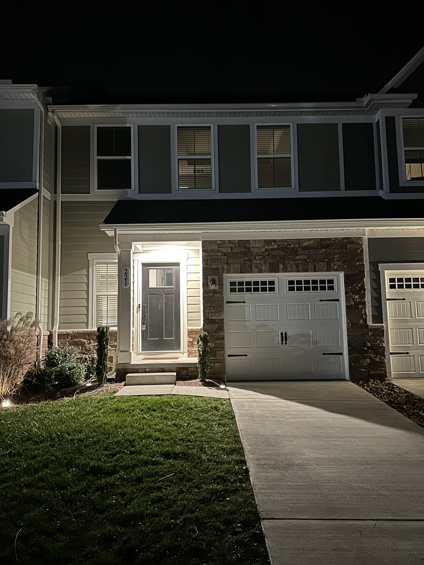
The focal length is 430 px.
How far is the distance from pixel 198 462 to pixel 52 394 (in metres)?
4.72

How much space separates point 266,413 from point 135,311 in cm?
455

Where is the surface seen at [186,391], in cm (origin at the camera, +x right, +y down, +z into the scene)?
(-48, 203, 795)

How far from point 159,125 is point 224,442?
26.7ft

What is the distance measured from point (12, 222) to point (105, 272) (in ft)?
8.93

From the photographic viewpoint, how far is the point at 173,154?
418 inches

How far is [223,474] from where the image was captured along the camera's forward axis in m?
4.23

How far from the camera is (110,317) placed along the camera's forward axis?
10703 mm

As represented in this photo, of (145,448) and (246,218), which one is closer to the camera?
(145,448)

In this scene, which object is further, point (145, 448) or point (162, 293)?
point (162, 293)

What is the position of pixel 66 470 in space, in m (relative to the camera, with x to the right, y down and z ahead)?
(-1.49, 1.92, 4.38)

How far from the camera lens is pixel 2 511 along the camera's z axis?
357 centimetres

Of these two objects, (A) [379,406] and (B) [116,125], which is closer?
(A) [379,406]

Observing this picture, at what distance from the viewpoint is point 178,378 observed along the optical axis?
363 inches

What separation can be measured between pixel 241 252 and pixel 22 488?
6565 mm

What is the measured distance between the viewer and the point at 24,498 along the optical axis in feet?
12.5

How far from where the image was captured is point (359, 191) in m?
10.6

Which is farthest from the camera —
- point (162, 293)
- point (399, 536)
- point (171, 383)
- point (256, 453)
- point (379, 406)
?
point (162, 293)

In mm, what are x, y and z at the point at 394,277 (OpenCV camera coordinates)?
(4145, -110, 9773)

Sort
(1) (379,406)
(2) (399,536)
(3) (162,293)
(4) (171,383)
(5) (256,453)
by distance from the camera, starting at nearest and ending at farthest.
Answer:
(2) (399,536) < (5) (256,453) < (1) (379,406) < (4) (171,383) < (3) (162,293)

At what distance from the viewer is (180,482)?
13.3 feet

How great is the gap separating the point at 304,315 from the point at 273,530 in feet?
21.7

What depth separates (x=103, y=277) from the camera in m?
10.7
